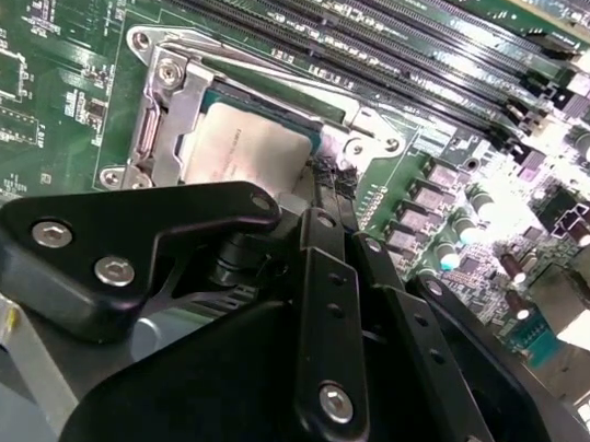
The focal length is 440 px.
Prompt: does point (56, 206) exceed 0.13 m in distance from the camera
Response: Nope

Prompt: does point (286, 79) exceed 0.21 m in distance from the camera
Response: Nope

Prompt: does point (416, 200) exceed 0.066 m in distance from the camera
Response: Yep

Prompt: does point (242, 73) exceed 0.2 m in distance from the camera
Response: Nope

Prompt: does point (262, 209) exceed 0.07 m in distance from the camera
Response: Yep

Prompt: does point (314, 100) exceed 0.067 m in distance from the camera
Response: Yep

